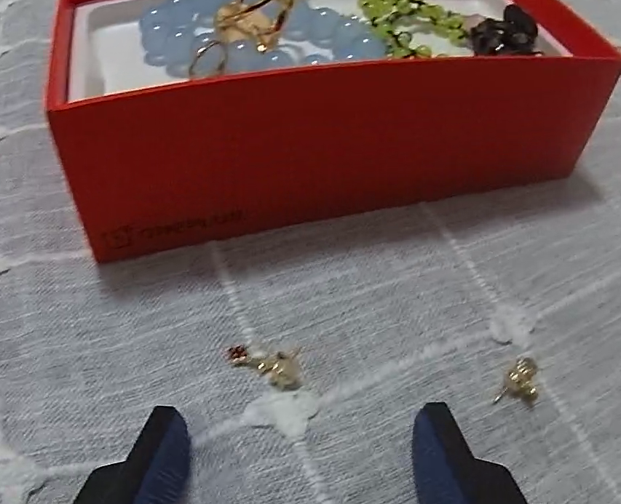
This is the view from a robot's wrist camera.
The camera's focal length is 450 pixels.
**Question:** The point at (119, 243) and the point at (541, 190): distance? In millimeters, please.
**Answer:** Approximately 145 mm

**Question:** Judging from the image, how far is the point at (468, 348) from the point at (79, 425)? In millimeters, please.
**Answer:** Approximately 101 mm

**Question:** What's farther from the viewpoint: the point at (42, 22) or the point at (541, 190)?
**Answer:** The point at (42, 22)

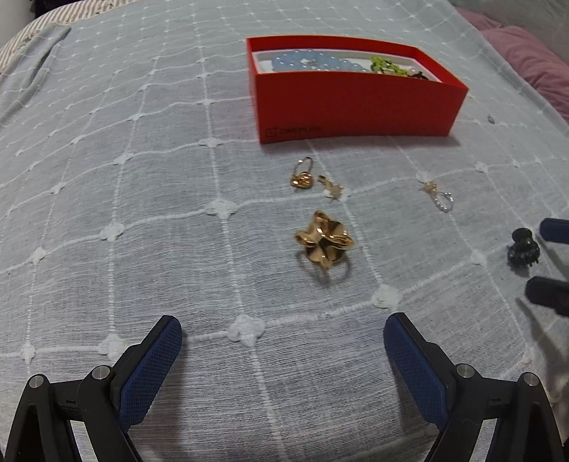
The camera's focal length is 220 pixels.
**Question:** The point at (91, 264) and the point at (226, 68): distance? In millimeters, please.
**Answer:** Approximately 264 mm

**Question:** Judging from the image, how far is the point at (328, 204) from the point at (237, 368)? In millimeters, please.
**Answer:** Approximately 99 mm

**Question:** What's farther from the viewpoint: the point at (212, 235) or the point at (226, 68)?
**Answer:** The point at (226, 68)

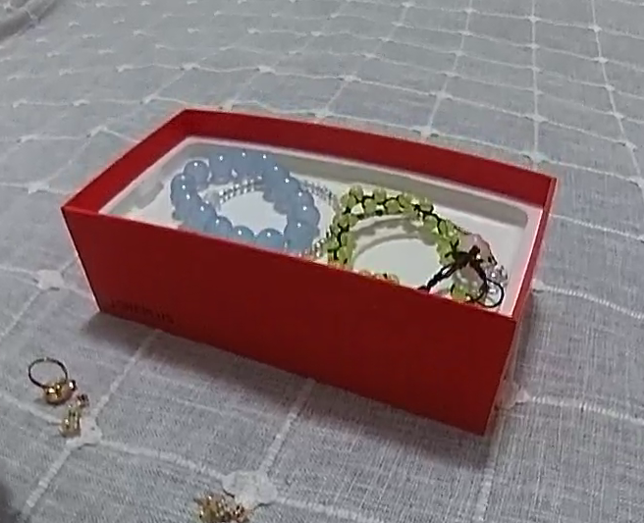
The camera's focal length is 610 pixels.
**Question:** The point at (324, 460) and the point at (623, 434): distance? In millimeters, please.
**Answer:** Approximately 117 mm

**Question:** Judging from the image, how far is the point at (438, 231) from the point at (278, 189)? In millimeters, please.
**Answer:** Approximately 70 mm

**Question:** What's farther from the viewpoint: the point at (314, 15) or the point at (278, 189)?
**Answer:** The point at (314, 15)

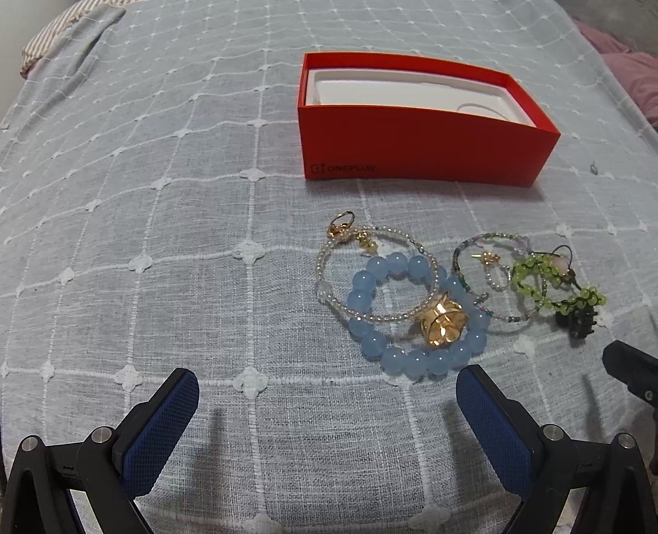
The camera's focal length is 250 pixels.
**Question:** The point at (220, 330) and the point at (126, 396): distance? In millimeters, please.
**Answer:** Approximately 64 mm

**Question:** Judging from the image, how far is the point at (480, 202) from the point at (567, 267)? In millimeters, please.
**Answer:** Approximately 75 mm

